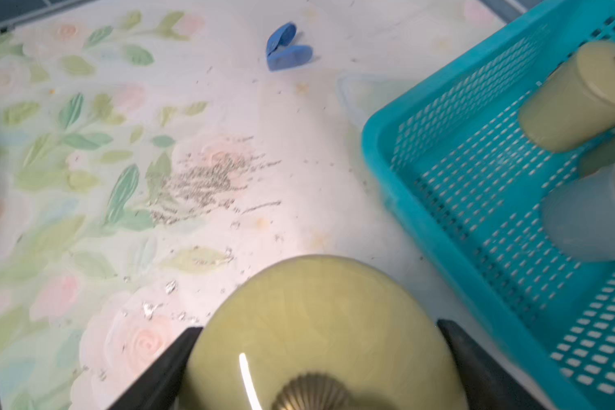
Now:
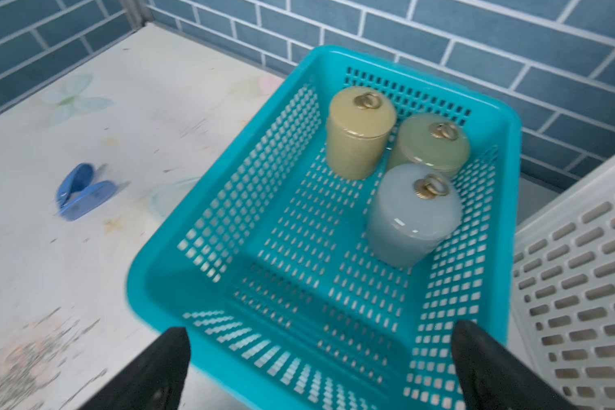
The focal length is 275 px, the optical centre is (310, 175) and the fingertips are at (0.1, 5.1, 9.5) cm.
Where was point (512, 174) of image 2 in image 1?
out of view
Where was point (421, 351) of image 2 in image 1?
[580, 341]
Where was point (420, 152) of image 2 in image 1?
out of view
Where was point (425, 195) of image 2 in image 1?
out of view
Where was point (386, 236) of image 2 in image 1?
[578, 218]
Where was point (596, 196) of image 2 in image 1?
out of view
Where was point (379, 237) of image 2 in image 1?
[563, 216]
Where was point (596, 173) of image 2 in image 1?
out of view
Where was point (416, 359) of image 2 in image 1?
[572, 344]
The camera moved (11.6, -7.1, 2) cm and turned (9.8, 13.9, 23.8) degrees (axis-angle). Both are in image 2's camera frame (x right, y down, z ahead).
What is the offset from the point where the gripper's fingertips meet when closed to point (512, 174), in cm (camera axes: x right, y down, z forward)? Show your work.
In image 1: out of view, so can't triangulate
Estimated depth ~ 26.5 cm
Right of the camera = (x - centre x) * depth / focal length = (512 - 310) * 26.5 / 275 = 19.5 cm
Down from the camera = (y - centre y) * depth / focal length = (174 - 175) * 26.5 / 275 = -0.1 cm
From the fingertips = (right, down, depth) - fingertips = (19.5, -0.1, 26.5) - (0.1, 5.1, 9.5) = (19.4, -5.2, 17.0) cm
Between the fingers? no
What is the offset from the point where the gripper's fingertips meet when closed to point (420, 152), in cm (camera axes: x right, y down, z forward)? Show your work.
In image 1: out of view, so can't triangulate
Estimated depth ~ 30.9 cm
Right of the camera ~ 12.4 cm
Down from the camera ~ -2.4 cm
From the fingertips = (right, down, depth) - fingertips = (12.4, -2.4, 30.9) - (0.1, 5.1, 9.5) = (12.3, -7.5, 21.4) cm
Between the fingers? no
